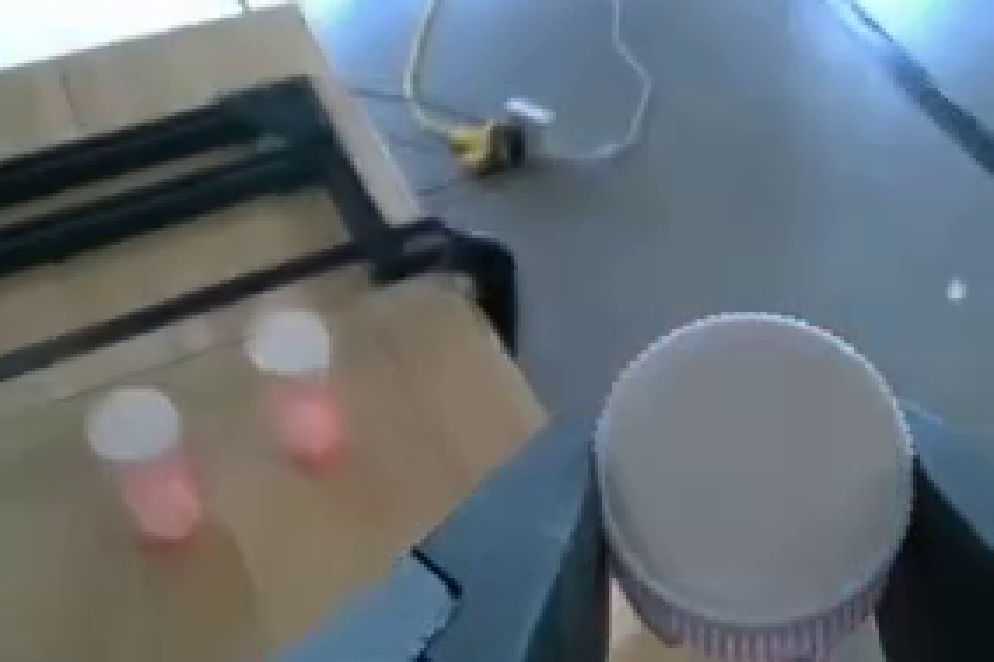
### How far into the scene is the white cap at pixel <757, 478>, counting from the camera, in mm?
90 mm

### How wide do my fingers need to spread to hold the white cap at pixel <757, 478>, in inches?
1.1 in

